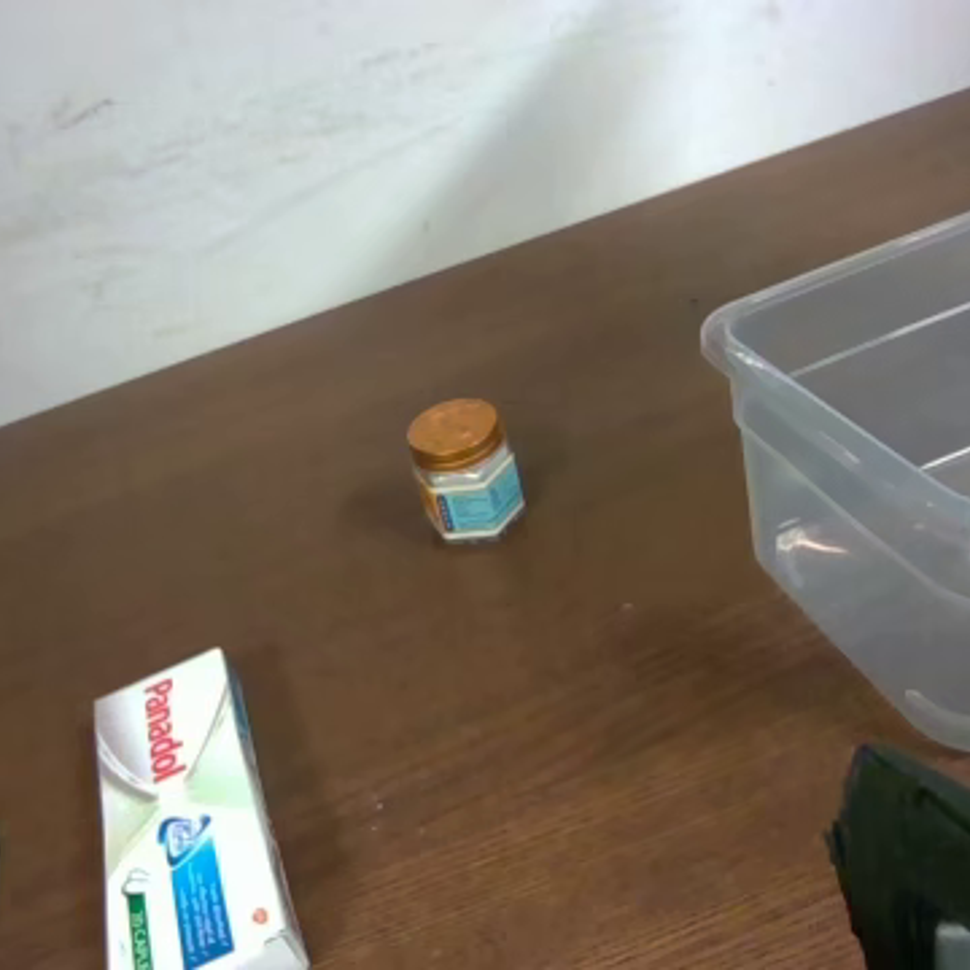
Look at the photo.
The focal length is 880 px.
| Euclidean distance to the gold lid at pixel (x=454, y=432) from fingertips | 11.0 in |
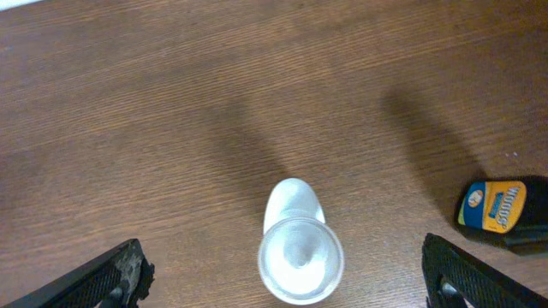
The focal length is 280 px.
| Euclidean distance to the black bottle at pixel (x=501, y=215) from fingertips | 6.7 in |
